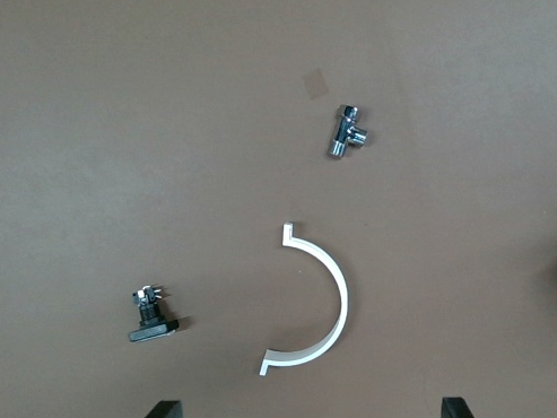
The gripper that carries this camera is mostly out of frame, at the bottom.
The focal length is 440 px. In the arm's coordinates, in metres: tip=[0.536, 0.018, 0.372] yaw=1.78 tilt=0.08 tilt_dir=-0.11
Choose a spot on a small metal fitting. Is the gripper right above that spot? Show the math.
Small metal fitting: pixel (347, 131)
Where the gripper would land: (342, 242)
Gap right in the picture ≈ 0.008 m
Gap up in the picture ≈ 0.131 m
Picture right, in the arm's axes = (cos(yaw), sin(yaw)) = (cos(1.78), sin(1.78)) = (-0.208, 0.978)
Picture up, in the arm's axes = (-sin(yaw), cos(yaw)) = (-0.978, -0.208)
Move = gap right * picture right + gap up * picture up = 0.008 * (-0.208, 0.978) + 0.131 * (-0.978, -0.208) = (-0.130, -0.019) m
New position = tip + move = (0.536, 0.018) + (-0.130, -0.019) = (0.406, -0.001) m
Length of the move = sqrt((-0.130)^2 + (-0.019)^2) = 0.131 m
Lined up (within 0.02 m)? 0.131 >= 0.02, so no
